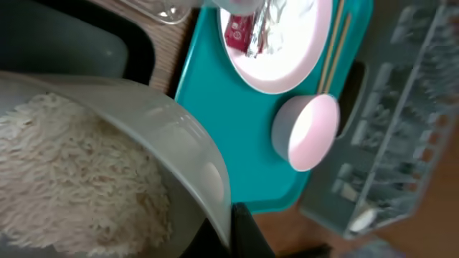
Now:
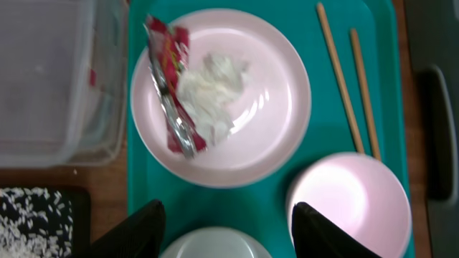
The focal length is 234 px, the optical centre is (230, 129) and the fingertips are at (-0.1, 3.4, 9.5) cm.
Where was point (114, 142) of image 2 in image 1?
[187, 9]
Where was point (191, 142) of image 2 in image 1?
[260, 44]
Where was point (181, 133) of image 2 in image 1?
[257, 32]
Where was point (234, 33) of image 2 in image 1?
out of view
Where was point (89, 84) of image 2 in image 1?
out of view
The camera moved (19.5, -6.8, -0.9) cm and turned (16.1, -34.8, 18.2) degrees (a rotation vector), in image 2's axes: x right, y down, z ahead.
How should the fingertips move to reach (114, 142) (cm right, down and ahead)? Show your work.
In image 1: (187, 9)
Lens distortion: small
Corrected for the turn = (187, 9) rotated by (-16.1, 34.8, -18.2) degrees = (307, 77)
Parallax in x = 307 - 114 = 193 px
Pixels from centre = 307 - 230 = 77 px
Depth = (focal length * move right - pixels from centre * move ahead) / parallax = (234 * 19.5 - 77 * (-0.9)) / 193 = (4563 - (-69.3)) / 193 = 4632.3 / 193 = 24.0 cm
Right of the camera = (x - centre x) * depth / focal length = (114 - 230) * 24.0 / 234 = -11.9 cm
Down from the camera = (y - centre y) * depth / focal length = (142 - 129) * 24.0 / 234 = 1.3 cm
Offset = (right, down, depth) - fingertips = (-11.9, 1.3, 24.0) - (-0.1, 3.4, 9.5) = (-11.8, -2.1, 14.5) cm
If I closed now, would that point be between the fingertips? no
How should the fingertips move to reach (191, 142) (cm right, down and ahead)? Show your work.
In image 1: (260, 44)
Lens distortion: small
Corrected for the turn = (260, 44) rotated by (-16.1, 34.8, -18.2) degrees = (401, 69)
Parallax in x = 401 - 191 = 210 px
Pixels from centre = 401 - 230 = 171 px
Depth = (focal length * move right - pixels from centre * move ahead) / parallax = (234 * 19.5 - 171 * (-0.9)) / 210 = (4563 - (-153.9)) / 210 = 4716.9 / 210 = 22.5 cm
Right of the camera = (x - centre x) * depth / focal length = (191 - 230) * 22.5 / 234 = -3.8 cm
Down from the camera = (y - centre y) * depth / focal length = (142 - 129) * 22.5 / 234 = 1.2 cm
Offset = (right, down, depth) - fingertips = (-3.8, 1.2, 22.5) - (-0.1, 3.4, 9.5) = (-3.7, -2.2, 13.0) cm
If I closed now, would that point be between the fingertips? no
